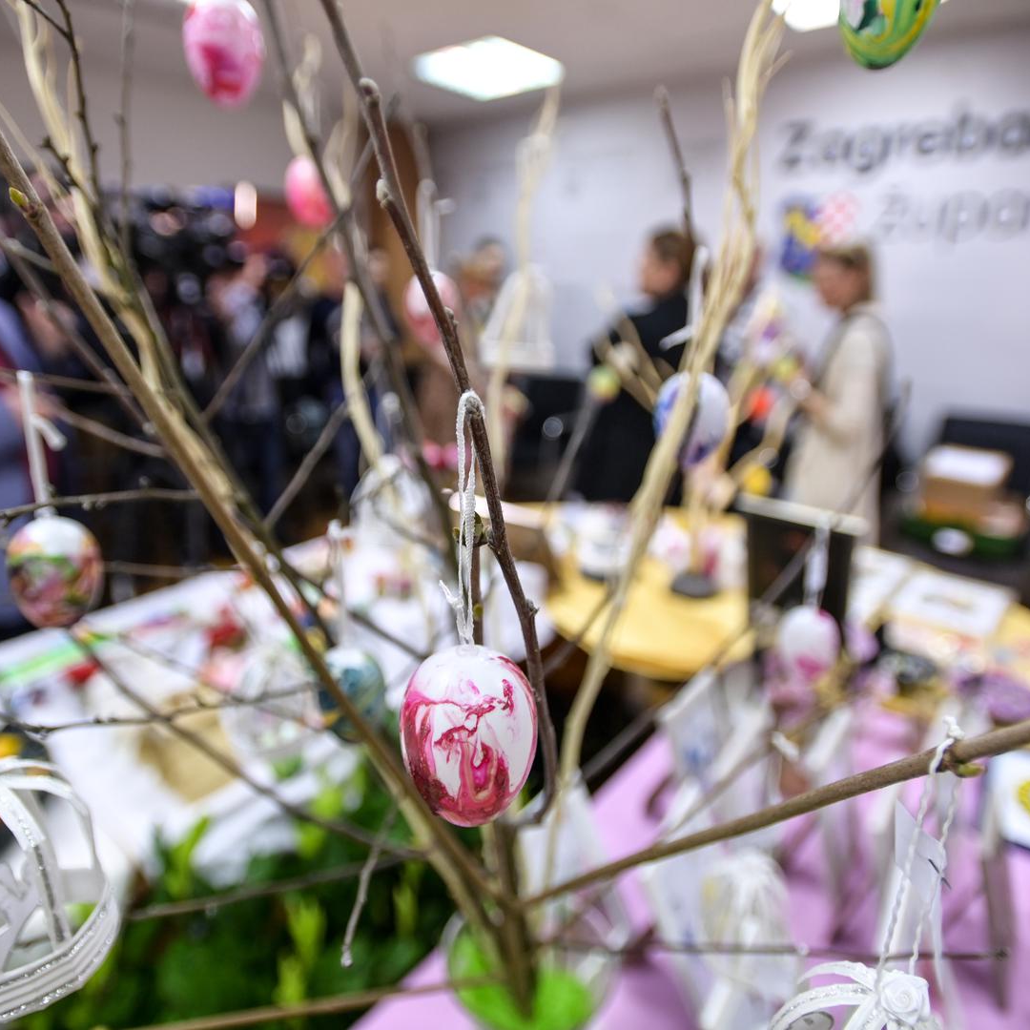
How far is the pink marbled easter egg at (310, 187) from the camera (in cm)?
97.1
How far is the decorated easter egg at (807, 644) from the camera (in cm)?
73.3
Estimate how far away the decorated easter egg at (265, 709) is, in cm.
64.7
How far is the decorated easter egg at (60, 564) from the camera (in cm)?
48.2
